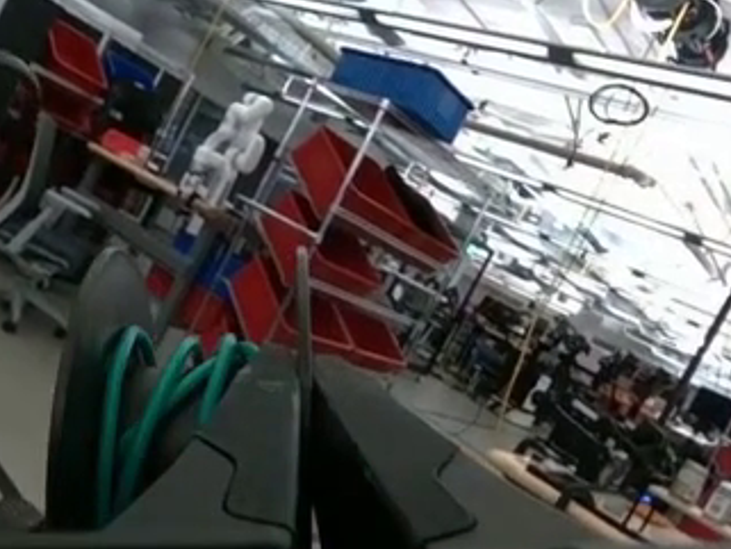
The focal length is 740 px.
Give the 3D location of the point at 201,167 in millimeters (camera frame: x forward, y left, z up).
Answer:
(3573, 819, 533)

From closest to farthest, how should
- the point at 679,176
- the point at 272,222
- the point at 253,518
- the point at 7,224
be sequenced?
the point at 253,518 < the point at 272,222 < the point at 7,224 < the point at 679,176

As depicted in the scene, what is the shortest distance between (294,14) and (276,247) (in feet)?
8.299

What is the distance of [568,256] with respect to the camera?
5.491 metres

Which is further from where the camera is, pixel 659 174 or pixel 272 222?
pixel 659 174

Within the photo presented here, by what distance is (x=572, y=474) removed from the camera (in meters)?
2.520

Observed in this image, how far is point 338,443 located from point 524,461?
2.474m

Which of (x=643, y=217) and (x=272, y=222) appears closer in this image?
(x=272, y=222)

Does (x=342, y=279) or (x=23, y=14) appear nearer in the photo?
(x=342, y=279)

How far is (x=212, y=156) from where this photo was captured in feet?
11.682

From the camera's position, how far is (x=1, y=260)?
157.73 inches

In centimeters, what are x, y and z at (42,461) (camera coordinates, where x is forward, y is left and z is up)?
(240.0, 111.3, -64.8)

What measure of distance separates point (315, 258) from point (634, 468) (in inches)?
55.71

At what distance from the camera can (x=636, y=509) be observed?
7.882ft

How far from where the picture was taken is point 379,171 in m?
3.463

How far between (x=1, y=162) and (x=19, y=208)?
3.244 ft

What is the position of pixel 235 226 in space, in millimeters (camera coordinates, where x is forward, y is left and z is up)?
(3538, 639, 234)

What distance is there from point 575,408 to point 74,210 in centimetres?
254.5

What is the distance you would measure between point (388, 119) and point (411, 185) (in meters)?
0.426

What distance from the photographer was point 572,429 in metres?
2.687

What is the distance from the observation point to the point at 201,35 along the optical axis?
17.583ft

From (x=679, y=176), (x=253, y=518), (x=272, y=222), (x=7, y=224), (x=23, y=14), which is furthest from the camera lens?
(x=679, y=176)

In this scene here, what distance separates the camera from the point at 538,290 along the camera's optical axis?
5536mm
